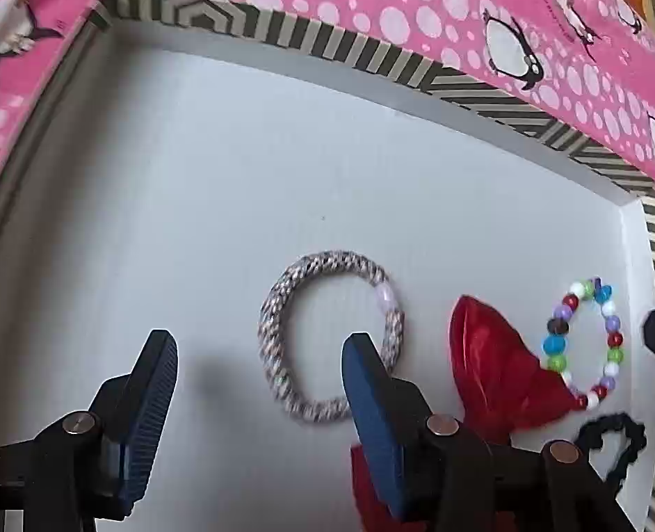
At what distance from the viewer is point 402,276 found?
174mm

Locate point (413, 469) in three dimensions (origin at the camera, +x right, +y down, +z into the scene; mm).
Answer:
(18, 39, 76)

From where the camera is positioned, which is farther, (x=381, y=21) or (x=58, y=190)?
(x=381, y=21)

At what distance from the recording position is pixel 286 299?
6.03 inches

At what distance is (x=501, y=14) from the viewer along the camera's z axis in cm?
24.1

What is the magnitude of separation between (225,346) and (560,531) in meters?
0.119

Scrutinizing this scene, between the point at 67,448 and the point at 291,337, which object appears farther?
the point at 291,337

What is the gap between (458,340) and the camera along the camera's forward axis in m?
0.167

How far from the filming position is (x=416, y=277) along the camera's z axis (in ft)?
0.578

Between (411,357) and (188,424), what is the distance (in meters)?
0.088

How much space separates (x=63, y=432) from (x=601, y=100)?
0.373m

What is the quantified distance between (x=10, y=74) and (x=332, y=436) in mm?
208

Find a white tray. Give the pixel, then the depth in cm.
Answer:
(194, 177), 15.7 cm

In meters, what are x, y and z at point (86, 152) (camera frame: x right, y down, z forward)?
(-0.093, -0.044, 0.144)

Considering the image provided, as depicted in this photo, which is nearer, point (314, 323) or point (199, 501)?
point (199, 501)

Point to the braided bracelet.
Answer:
(333, 337)

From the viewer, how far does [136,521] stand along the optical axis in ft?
0.383

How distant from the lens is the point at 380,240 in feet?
0.576

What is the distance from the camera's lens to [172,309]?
14.2 cm
